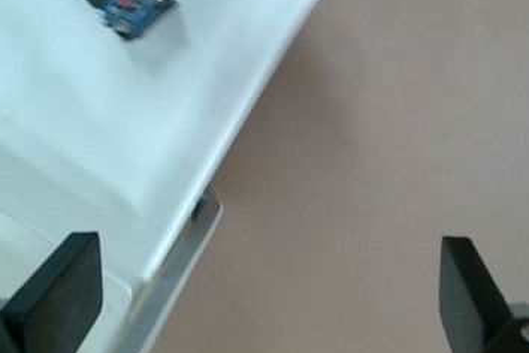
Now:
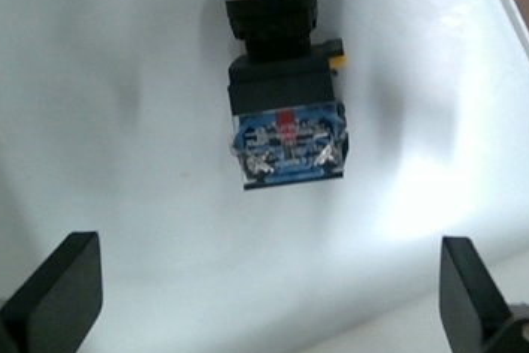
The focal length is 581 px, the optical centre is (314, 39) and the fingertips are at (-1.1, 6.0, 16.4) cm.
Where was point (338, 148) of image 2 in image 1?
out of view
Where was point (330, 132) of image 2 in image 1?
out of view
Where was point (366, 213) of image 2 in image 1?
[213, 14]
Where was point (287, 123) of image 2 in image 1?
out of view
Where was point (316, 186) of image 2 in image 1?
[167, 19]
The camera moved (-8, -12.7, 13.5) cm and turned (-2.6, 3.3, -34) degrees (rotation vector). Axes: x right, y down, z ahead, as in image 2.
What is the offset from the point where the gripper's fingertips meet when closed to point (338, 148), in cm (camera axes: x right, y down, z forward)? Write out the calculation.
Match in image 1: out of view, so can't triangulate
Estimated depth ≈ 18.5 cm
Right of the camera = (x − centre x) × depth ÷ focal length = (338 − 314) × 18.5 ÷ 581 = 0.8 cm
Down from the camera = (y − centre y) × depth ÷ focal length = (148 − 39) × 18.5 ÷ 581 = 3.5 cm
From the fingertips = (right, down, depth) − fingertips = (0.8, 3.5, 18.5) − (-1.1, 6.0, 16.4) = (1.9, -2.5, 2.1) cm
Between the fingers? no
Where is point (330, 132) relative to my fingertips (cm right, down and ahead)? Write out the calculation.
Match in image 1: out of view, so can't triangulate
Estimated depth ≈ 18.4 cm
Right of the camera = (x − centre x) × depth ÷ focal length = (330 − 314) × 18.4 ÷ 581 = 0.5 cm
Down from the camera = (y − centre y) × depth ÷ focal length = (132 − 39) × 18.4 ÷ 581 = 2.9 cm
From the fingertips = (right, down, depth) − fingertips = (0.5, 2.9, 18.4) − (-1.1, 6.0, 16.4) = (1.6, -3.1, 2.0) cm
Between the fingers? no
